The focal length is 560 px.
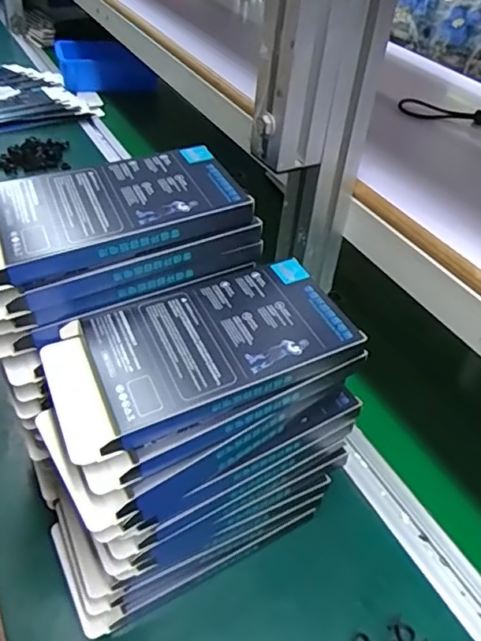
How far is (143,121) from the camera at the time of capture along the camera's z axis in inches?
43.86

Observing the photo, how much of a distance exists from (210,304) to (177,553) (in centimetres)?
17.5

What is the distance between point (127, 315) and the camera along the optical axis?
381 millimetres

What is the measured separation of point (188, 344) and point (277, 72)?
19.0cm

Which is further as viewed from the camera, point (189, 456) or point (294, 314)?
point (294, 314)

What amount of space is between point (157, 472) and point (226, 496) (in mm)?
75

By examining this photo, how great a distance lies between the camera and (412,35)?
1.138 meters

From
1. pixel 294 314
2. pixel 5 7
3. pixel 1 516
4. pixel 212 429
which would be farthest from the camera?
pixel 5 7

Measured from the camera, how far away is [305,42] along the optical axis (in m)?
0.346

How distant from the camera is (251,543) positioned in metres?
0.450

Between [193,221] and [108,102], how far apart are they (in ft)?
2.764

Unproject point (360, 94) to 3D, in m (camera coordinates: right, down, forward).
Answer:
(0.087, -0.163, 0.395)

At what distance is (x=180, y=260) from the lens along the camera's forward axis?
380 mm

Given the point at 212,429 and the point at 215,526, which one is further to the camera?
the point at 215,526

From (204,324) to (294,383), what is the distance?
0.229ft

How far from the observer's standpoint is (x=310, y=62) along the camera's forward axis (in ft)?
1.175

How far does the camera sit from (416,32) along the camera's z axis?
1.134 metres

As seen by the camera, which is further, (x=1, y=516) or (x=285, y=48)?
(x=1, y=516)

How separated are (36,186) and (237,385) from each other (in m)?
0.200

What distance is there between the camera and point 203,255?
1.274 ft

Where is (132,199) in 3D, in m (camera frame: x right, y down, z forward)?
(-0.075, -0.084, 0.380)

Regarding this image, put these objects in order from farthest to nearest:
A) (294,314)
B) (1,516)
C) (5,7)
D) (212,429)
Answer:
(5,7), (1,516), (294,314), (212,429)

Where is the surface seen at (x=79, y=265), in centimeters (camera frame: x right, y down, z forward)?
(-10.3, -3.5, 35.1)
